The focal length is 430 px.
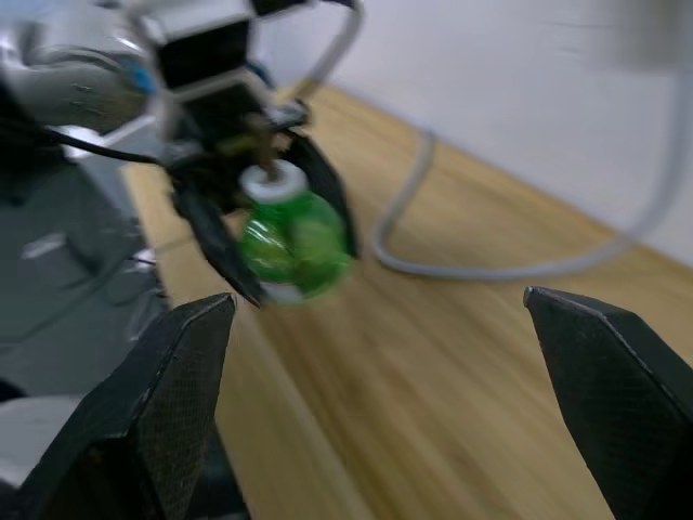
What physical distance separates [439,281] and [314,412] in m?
0.13

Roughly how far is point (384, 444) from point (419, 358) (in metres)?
0.06

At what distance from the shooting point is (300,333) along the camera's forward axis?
29.9cm

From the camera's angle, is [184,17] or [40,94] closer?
[184,17]

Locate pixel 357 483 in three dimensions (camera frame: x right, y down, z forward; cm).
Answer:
(0.6, 12.3, 22.9)

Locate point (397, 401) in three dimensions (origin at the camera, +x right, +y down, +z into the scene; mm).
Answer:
(30, 86, 253)

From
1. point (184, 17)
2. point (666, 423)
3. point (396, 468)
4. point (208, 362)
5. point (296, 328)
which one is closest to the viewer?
point (666, 423)

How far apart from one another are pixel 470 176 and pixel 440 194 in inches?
1.49

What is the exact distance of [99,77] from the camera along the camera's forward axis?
0.24 metres

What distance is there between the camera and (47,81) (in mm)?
243

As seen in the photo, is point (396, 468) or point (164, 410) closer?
point (164, 410)

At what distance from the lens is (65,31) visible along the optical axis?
24.1cm

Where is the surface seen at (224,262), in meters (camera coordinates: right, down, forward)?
(-0.054, 0.002, 0.185)

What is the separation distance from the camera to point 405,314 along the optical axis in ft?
0.96

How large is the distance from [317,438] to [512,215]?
0.24 m

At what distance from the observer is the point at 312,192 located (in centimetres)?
19.7

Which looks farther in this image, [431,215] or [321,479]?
[431,215]

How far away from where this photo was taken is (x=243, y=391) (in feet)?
0.92

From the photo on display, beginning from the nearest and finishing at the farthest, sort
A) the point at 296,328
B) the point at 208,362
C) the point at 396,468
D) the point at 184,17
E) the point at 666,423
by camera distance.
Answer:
the point at 666,423, the point at 208,362, the point at 184,17, the point at 396,468, the point at 296,328

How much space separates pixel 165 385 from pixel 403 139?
0.44 metres

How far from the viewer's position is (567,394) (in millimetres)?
85

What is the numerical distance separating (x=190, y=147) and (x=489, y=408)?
0.21m

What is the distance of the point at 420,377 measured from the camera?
0.850 ft
